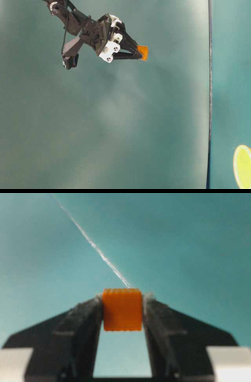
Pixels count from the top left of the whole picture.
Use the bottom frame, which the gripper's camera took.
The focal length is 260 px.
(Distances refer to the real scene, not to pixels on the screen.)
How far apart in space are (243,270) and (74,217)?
25.7cm

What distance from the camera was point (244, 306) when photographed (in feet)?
1.194

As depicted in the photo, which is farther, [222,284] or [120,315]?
[222,284]

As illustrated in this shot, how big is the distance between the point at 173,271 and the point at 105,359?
0.155 metres

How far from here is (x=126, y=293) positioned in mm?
149

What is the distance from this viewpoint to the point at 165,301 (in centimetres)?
36.0

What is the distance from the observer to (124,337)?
0.355 m

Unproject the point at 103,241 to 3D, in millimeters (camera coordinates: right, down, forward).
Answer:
(-29, -72, 367)

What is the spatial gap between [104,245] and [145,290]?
0.288ft

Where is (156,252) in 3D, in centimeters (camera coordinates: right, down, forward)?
(4.7, -5.6, 36.8)

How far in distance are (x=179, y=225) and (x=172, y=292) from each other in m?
0.100

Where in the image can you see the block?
(122,309)

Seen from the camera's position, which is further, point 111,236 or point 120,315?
point 111,236

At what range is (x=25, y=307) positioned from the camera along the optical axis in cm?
35.0

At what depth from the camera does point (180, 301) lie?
0.361 m

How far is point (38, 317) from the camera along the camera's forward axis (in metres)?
0.349

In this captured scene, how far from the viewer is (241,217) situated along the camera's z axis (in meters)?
0.379
